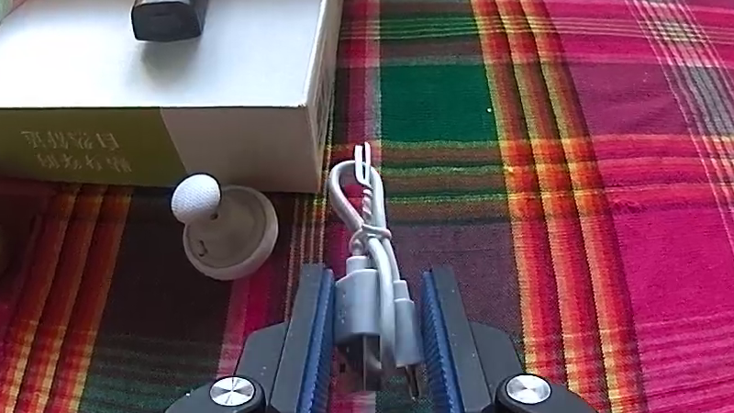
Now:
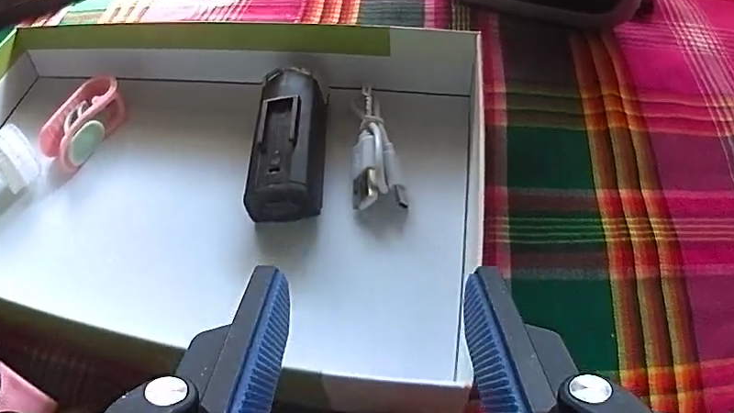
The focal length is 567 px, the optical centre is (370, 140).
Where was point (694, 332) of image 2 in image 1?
[581, 108]
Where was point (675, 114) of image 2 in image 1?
out of view
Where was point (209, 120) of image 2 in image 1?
out of view
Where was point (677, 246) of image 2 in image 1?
[557, 37]
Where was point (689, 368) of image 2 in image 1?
[578, 141]
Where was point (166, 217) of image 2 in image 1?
[60, 54]
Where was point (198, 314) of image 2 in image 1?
hidden
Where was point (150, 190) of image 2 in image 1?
[49, 38]
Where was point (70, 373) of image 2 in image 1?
out of view
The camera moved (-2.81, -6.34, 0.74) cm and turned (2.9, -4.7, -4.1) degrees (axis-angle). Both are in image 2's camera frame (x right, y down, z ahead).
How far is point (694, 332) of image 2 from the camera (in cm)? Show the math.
In image 1: (581, 108)
Lens distortion: too large to triangulate
Estimated depth: about 16.7 cm
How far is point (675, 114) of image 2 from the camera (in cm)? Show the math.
In image 1: out of view, so can't triangulate
Estimated depth: about 24.1 cm
